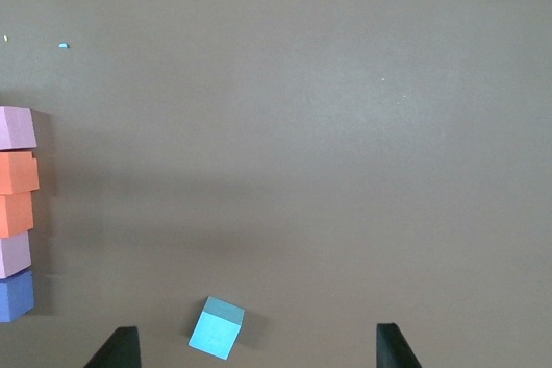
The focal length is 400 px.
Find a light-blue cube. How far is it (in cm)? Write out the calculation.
Pixel: (219, 324)
Endpoints: (207, 352), (228, 303)
Size in pixels = sqrt((228 - 207)**2 + (352 - 303)**2) = 53 px
Real size ~ 7.7 cm
Depth = focal length * real size / size in pixels = 400 * 7.7 / 53 = 58.1 cm
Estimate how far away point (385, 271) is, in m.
0.639
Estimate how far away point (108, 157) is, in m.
0.619
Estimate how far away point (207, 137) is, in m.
0.615
